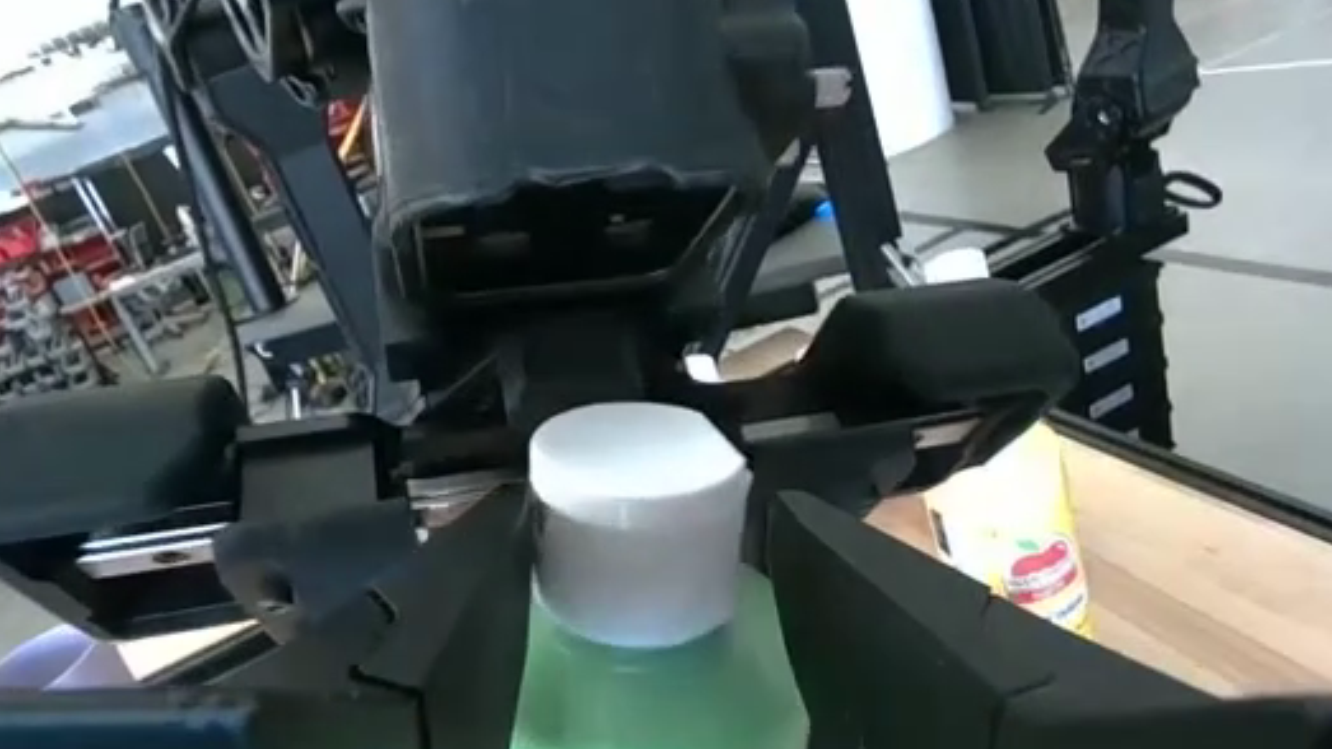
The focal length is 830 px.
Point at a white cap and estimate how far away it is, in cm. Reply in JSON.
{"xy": [640, 480], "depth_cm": 9.8}
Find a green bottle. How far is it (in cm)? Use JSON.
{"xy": [663, 717], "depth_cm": 9.8}
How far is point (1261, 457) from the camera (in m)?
1.513
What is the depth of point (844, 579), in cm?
8.2
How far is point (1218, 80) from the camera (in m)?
3.454
